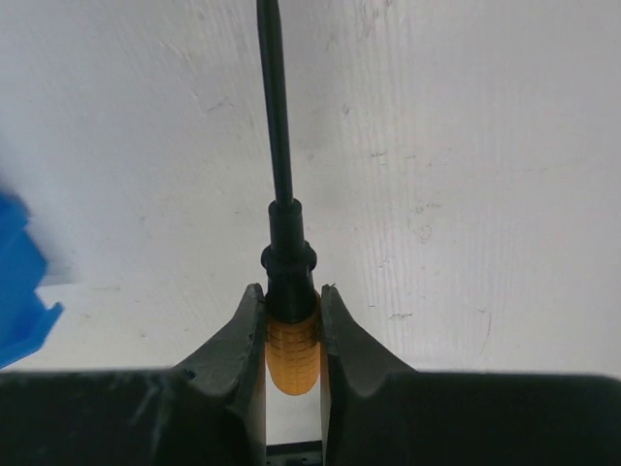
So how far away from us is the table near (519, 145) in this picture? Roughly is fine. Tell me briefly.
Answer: Around 228 millimetres.
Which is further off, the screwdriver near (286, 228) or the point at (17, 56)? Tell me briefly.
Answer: I'd go with the point at (17, 56).
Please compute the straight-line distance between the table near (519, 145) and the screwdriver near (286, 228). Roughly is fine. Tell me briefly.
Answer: 167 millimetres or so.
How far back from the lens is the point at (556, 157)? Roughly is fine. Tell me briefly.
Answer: Maybe 234 millimetres.
